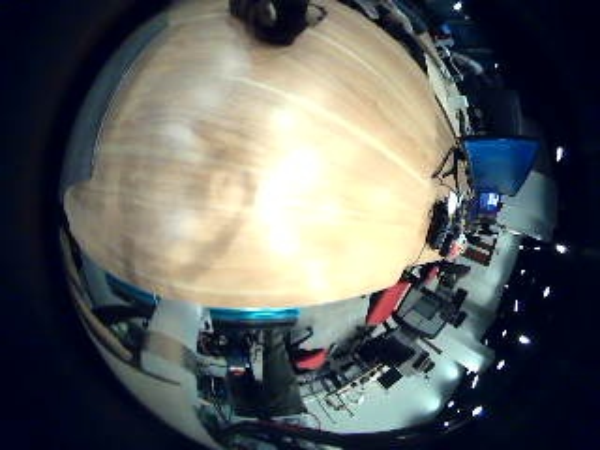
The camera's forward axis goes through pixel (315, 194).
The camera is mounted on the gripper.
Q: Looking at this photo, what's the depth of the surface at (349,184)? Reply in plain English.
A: It's roughly 215 millimeters from the lens.
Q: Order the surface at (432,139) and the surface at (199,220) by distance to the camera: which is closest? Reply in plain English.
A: Going with the surface at (199,220).
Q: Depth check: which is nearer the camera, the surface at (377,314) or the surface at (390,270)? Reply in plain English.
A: Going with the surface at (390,270).
